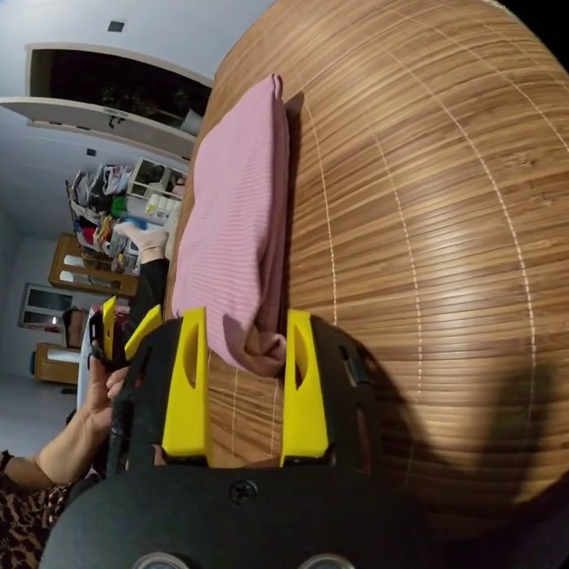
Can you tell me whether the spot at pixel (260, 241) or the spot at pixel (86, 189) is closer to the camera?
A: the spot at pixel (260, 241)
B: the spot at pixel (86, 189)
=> A
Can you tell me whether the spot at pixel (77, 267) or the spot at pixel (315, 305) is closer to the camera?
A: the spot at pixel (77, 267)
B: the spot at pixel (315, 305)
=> B
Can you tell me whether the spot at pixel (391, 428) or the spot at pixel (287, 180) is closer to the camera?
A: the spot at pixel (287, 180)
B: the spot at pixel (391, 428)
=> B
